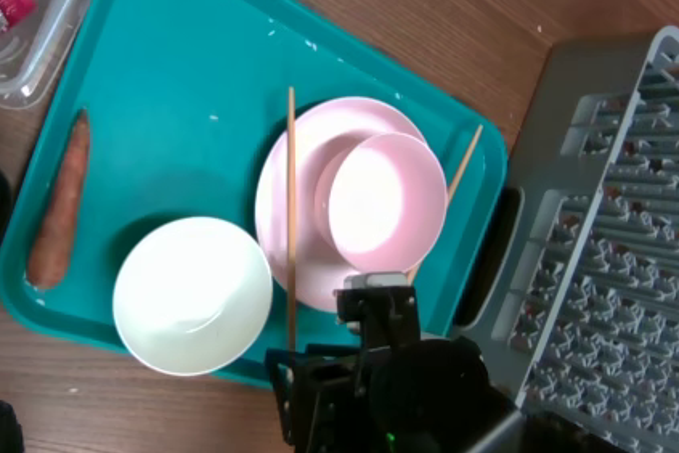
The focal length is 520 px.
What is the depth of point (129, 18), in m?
0.372
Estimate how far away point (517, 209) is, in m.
0.522
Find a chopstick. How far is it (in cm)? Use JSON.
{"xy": [292, 212], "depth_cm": 42.2}
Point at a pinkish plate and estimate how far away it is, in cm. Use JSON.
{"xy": [345, 121], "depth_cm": 44.4}
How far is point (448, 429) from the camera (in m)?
0.225
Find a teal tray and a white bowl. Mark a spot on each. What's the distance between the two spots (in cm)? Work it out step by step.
Teal tray: at (196, 45), depth ≈ 39.5 cm
White bowl: at (193, 293), depth ≈ 40.7 cm
Offset in the image plane ≈ 18.9 cm
Depth offset = 40.7 − 39.5 = 1.2 cm
Total distance = √(offset in the image plane² + depth offset²) = √(18.9² + 1.2²) = 18.9 cm
